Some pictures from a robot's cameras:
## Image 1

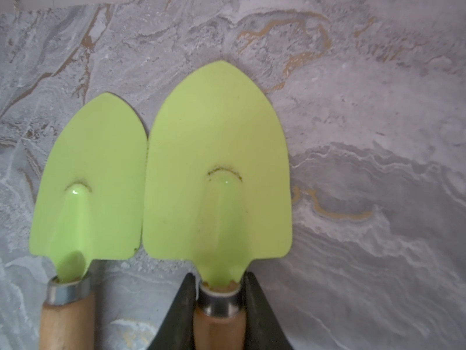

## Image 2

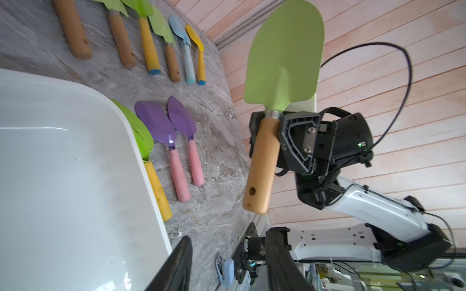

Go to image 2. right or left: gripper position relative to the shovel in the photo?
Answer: Right.
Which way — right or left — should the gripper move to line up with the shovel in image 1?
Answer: Left.
